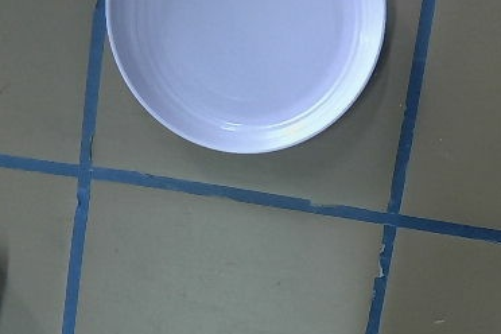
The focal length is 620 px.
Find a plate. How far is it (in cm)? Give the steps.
Location: (245, 35)
Edge pixels: (111, 43), (381, 43)
Apparent size = 381 − 111 = 270 px
Actual size ≈ 19.5 cm
Distance = focal length × actual size / apparent size = 620 × 19.5 / 270 = 44.8 cm
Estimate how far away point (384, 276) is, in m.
0.491
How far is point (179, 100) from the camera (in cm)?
46.6
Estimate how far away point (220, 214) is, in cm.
48.8
